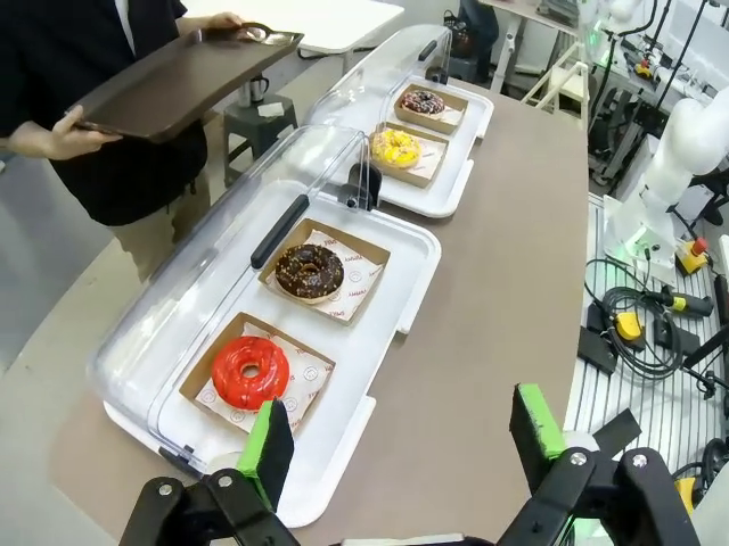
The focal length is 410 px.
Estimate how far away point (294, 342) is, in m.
0.49
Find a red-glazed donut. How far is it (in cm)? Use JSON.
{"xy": [244, 391], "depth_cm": 44.2}
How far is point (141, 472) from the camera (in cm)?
40.3
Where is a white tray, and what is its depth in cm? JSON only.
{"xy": [327, 437], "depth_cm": 44.7}
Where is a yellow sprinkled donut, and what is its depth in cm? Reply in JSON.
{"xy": [395, 148], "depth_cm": 72.0}
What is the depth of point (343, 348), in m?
0.51
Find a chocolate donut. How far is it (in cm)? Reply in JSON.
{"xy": [310, 272], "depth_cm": 55.0}
